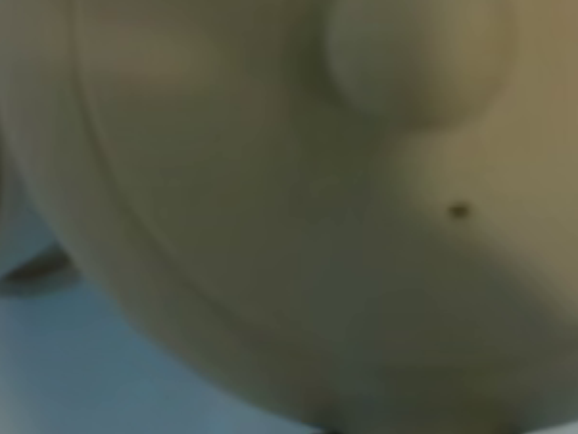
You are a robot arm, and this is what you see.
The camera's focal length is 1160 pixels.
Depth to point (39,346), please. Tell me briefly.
The camera sees point (39,346) at a depth of 0.263 metres.
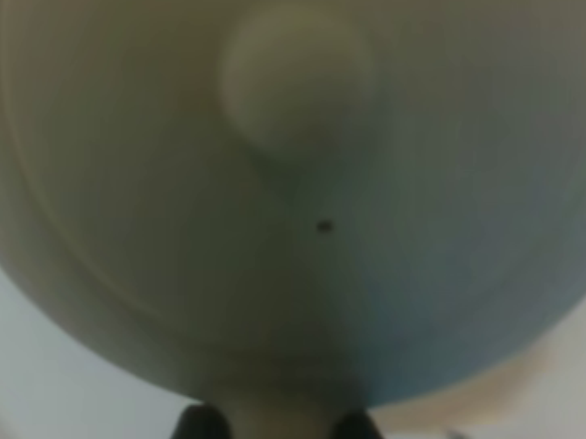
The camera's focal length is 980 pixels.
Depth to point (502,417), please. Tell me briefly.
The camera sees point (502,417) at a depth of 0.318 metres.
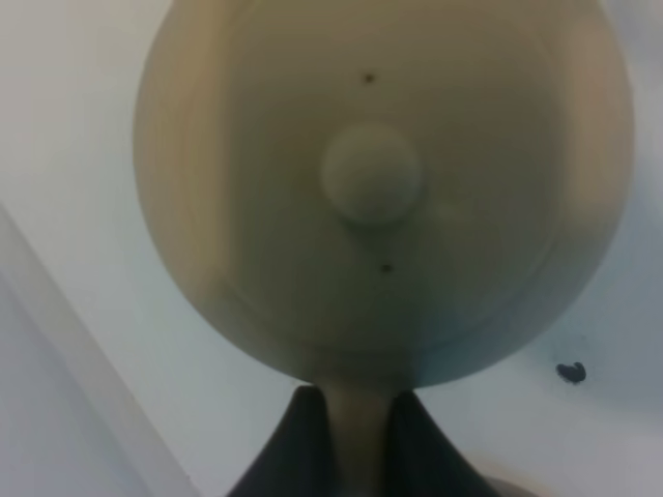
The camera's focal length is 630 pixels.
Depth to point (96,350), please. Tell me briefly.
The camera sees point (96,350) at a depth of 0.353 metres.
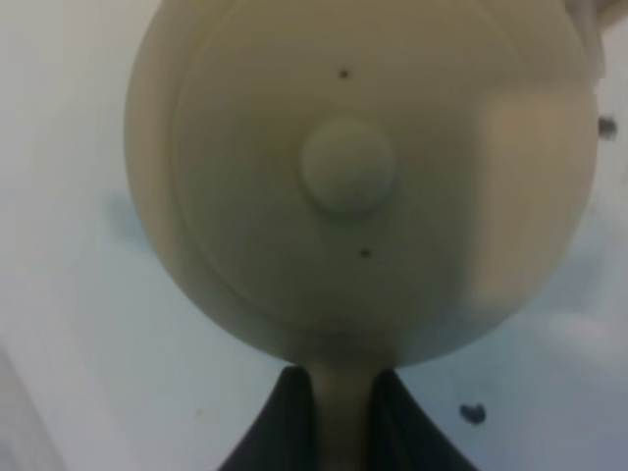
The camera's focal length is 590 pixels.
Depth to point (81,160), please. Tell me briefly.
The camera sees point (81,160) at a depth of 0.285 metres.
